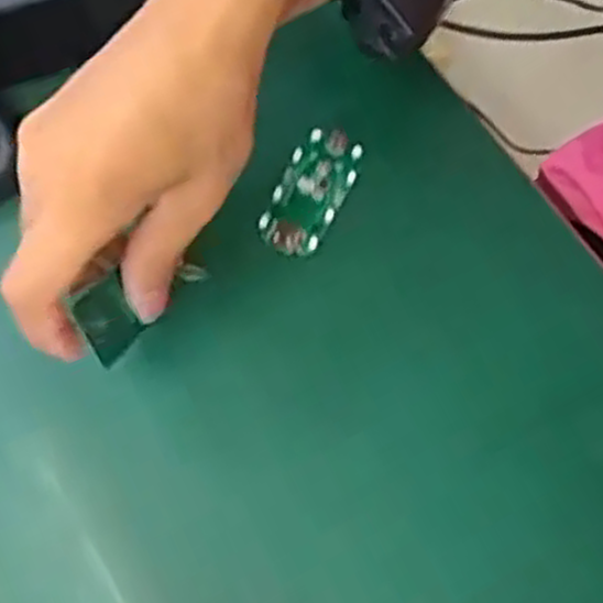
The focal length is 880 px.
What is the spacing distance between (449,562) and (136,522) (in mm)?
127

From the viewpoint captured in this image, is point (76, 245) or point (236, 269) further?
point (236, 269)

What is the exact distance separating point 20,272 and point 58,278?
0.045 feet

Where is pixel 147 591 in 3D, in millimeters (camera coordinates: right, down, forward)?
(-60, 114, 355)

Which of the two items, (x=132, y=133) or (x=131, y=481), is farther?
(x=131, y=481)

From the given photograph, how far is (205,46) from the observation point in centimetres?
31.4

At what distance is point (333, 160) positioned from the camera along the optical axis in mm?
413

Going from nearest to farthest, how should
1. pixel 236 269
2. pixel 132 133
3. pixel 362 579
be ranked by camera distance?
pixel 132 133 < pixel 362 579 < pixel 236 269

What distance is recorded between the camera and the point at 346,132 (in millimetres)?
415

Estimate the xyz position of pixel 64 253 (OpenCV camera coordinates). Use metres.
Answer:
(-0.081, -0.017, 0.309)

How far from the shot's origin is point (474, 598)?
34.6 cm

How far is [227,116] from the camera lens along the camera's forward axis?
0.32 metres

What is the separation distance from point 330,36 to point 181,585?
25.4 cm

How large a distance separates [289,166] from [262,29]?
0.10 meters

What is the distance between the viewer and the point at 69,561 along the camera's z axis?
14.09 inches

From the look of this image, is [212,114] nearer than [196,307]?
Yes

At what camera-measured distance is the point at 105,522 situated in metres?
0.36

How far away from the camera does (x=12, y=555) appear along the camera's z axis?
359mm

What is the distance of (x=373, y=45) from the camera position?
0.36 metres

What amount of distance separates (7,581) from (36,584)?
1.2 cm

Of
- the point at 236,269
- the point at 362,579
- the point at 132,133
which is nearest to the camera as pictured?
the point at 132,133

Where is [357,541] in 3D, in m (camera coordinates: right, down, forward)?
(0.023, 0.098, 0.361)

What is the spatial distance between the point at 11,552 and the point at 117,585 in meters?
0.04
